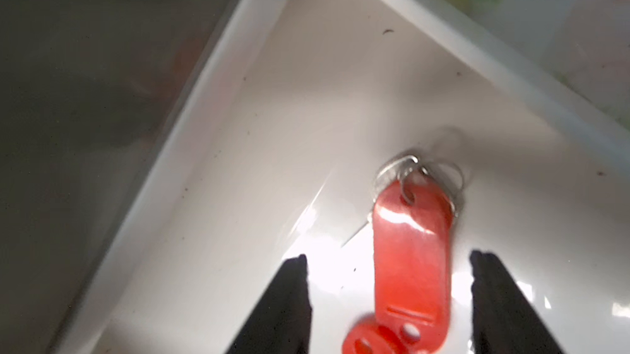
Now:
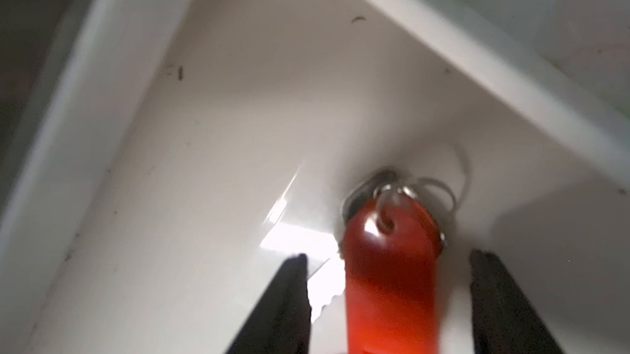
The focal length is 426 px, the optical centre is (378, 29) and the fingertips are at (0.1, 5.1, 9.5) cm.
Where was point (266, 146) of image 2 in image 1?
[311, 133]
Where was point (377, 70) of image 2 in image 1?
[401, 73]
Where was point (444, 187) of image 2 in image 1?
[455, 167]
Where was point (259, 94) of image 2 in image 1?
[307, 91]
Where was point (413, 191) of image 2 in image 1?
[429, 170]
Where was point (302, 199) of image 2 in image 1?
[338, 178]
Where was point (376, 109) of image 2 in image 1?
[399, 105]
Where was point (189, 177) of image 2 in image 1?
[247, 158]
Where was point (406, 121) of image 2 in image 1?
[424, 116]
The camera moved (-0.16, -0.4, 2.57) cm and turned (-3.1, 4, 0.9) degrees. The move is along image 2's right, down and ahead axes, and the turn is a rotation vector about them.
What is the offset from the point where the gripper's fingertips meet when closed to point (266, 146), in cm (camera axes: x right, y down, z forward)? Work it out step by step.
Same point in image 1: (311, 133)
Lens distortion: small
With the camera's turn undone = (311, 133) rotated by (3.1, -4, -0.9) degrees = (283, 111)
Shift in y = 111 - 146 = -35 px
Pixels from centre = 111 - 29 = 82 px
Depth = (focal length * move down - pixels from centre * move ahead) / shift = (426 * (-0.4) - 82 * 2.57) / (-35) = (-170.4 - 210.74) / (-35) = -381.14 / (-35) = 10.9 cm
Right of the camera ~ -2.9 cm
Down from the camera ~ 2.8 cm
Offset = (right, down, depth) - fingertips = (-2.9, 2.8, 10.9) - (0.1, 5.1, 9.5) = (-3.0, -2.3, 1.4) cm
Between the fingers? no
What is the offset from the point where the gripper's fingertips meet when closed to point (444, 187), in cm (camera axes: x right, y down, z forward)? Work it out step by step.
Same point in image 1: (455, 167)
Lens distortion: small
With the camera's turn undone = (455, 167) rotated by (3.1, -4, -0.9) degrees = (426, 140)
Shift in y = 140 - 187 = -47 px
Pixels from centre = 140 - 29 = 111 px
Depth = (focal length * move down - pixels from centre * move ahead) / shift = (426 * (-0.4) - 111 * 2.57) / (-47) = (-170.4 - 285.27) / (-47) = -455.67 / (-47) = 9.7 cm
Right of the camera ~ 1.5 cm
Down from the camera ~ 3.3 cm
Offset = (right, down, depth) - fingertips = (1.5, 3.3, 9.7) - (0.1, 5.1, 9.5) = (1.4, -1.8, 0.2) cm
Between the fingers? maybe
